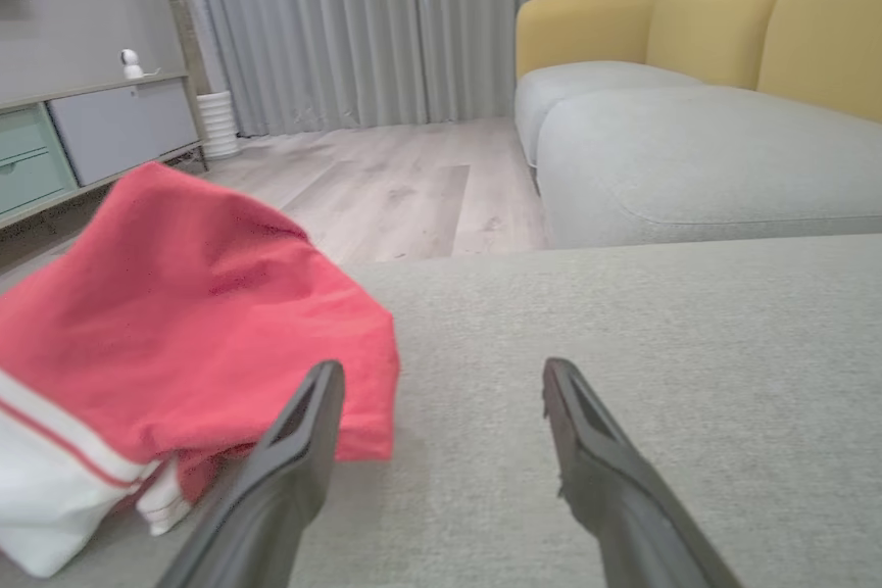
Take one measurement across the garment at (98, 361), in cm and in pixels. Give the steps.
Physical size ≈ 11.8 cm
Endpoints: (61, 256), (158, 532)
Size in the image = sqrt((158 - 61)^2 + (532 - 256)^2) = 293 px
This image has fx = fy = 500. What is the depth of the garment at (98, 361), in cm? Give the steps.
Depth = focal length * physical size / size in the image = 500 * 11.8 / 293 = 20.1 cm
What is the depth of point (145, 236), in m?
0.20
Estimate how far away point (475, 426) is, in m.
0.24
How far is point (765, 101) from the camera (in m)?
1.04
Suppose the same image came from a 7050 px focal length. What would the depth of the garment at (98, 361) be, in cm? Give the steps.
Depth = focal length * physical size / size in the image = 7050 * 11.8 / 293 = 283.9 cm
